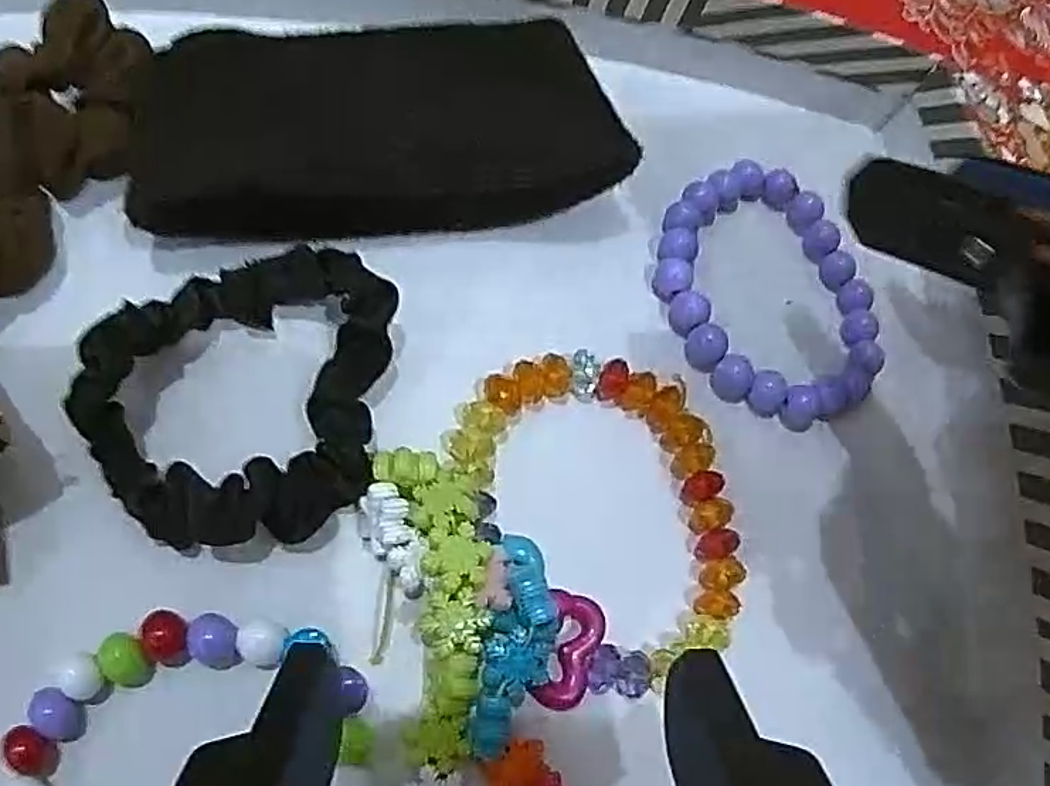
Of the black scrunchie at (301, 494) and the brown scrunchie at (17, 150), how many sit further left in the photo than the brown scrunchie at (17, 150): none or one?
none
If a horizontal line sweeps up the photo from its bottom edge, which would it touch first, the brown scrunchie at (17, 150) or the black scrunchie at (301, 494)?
the black scrunchie
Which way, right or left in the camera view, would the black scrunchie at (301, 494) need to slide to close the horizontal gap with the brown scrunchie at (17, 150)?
left
